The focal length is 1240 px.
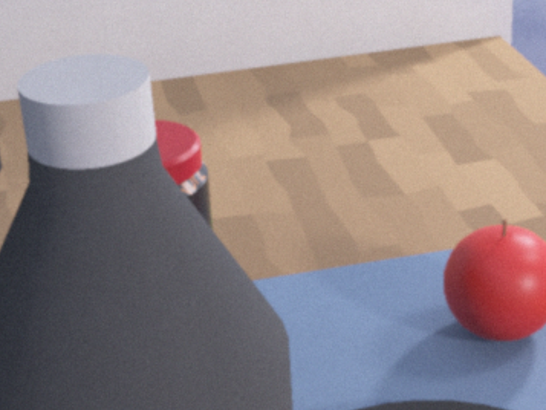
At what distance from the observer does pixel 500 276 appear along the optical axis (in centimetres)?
68.2

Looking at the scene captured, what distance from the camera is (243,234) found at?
2.783ft

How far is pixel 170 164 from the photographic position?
2.000 feet

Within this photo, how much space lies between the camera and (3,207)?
2.960 feet

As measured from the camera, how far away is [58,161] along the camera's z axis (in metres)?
0.284

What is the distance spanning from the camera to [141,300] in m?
0.290

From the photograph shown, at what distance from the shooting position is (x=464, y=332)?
0.728 m
